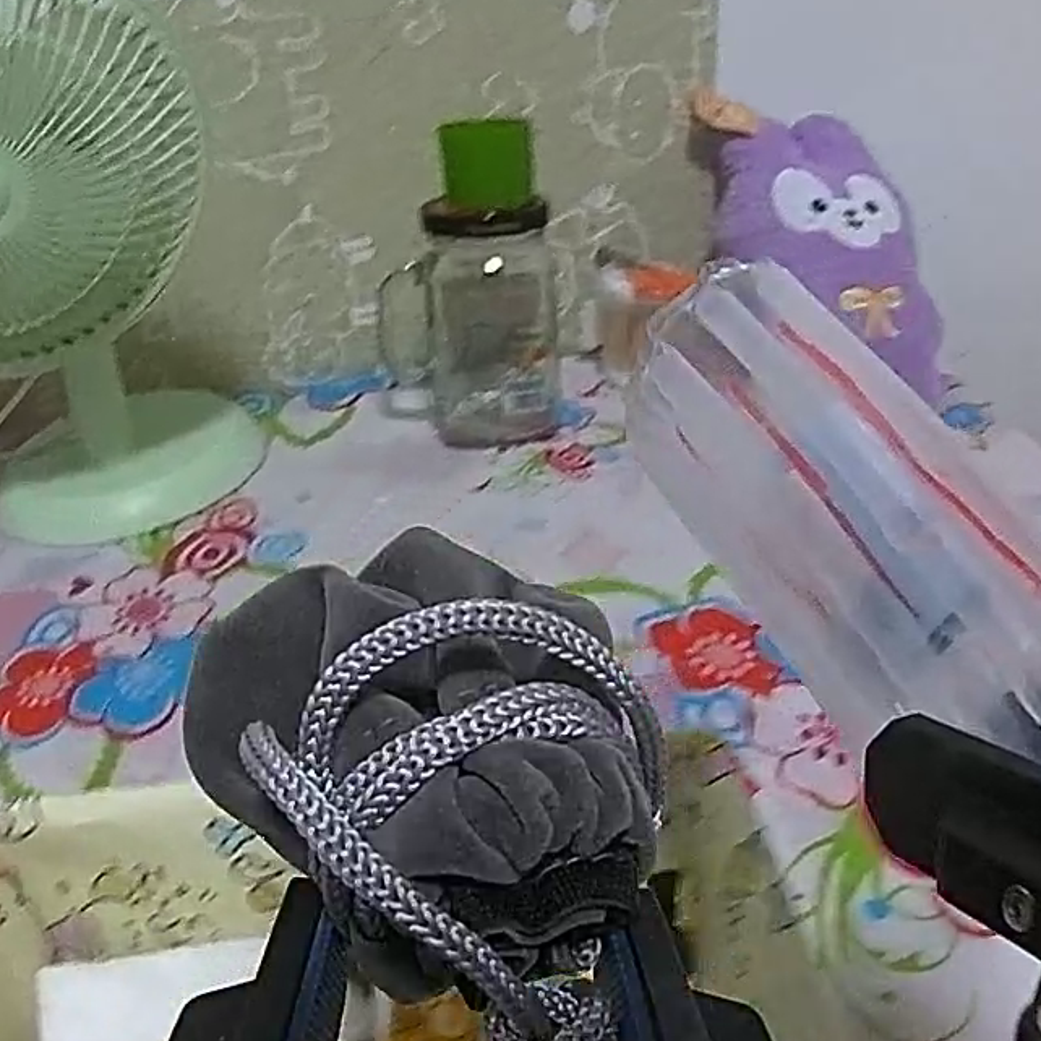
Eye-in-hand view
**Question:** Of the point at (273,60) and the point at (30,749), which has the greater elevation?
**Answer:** The point at (273,60) is higher.

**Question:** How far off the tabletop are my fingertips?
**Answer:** I'd estimate 6.0 in.

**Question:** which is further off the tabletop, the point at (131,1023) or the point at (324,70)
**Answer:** It's the point at (324,70).

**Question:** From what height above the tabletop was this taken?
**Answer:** It's 10.2 in up.

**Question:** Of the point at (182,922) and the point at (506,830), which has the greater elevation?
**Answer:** It's the point at (506,830).

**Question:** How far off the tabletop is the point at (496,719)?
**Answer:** It's 7.4 in up.

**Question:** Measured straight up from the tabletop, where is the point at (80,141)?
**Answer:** Its height is 8.7 in.

